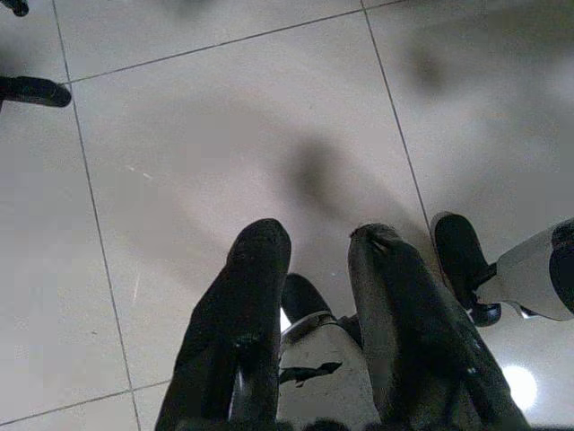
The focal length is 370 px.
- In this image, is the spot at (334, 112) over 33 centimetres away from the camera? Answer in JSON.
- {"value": true}
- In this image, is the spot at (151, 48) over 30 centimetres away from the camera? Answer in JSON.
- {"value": true}
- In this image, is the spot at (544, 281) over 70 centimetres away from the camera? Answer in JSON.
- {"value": false}
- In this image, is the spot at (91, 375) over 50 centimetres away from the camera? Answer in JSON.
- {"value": true}
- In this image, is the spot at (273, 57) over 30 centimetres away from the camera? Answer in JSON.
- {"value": true}
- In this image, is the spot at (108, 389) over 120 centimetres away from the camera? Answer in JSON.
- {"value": false}
